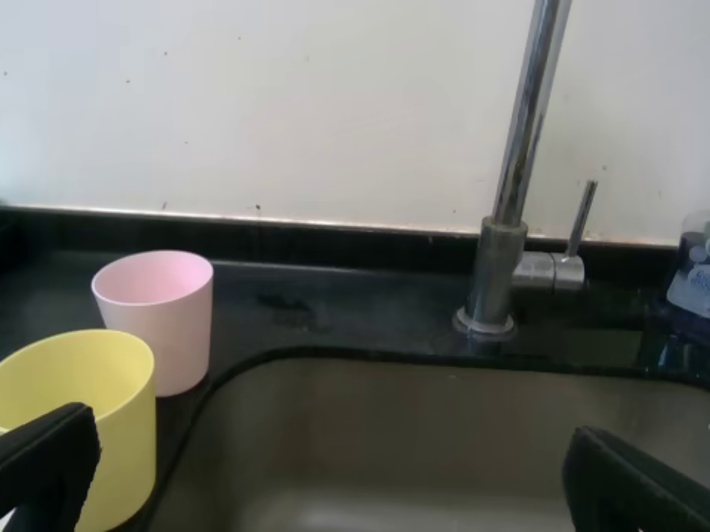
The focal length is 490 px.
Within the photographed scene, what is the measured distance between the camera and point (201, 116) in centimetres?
46.1

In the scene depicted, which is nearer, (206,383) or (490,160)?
(206,383)

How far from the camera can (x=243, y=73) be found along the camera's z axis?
44.5 centimetres

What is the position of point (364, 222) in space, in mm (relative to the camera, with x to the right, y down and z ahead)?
(9, -45, 508)

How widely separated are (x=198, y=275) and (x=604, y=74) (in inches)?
15.76

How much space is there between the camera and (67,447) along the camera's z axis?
8.2cm

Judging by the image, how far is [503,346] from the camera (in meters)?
0.41

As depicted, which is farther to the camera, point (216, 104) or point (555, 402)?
point (216, 104)

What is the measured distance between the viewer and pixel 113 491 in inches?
8.86

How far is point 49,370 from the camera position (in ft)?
0.82

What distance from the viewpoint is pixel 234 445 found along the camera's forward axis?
14.83 inches

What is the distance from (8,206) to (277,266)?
295 millimetres

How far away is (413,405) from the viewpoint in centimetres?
41.4

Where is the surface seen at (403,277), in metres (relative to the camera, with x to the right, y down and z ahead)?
(0.049, 0.012, 0.510)

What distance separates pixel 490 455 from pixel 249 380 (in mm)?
227

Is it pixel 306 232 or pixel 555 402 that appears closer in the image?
pixel 555 402

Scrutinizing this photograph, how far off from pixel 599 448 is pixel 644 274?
49.7 centimetres

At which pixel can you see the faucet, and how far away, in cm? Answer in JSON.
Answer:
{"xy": [521, 163], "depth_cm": 37.7}
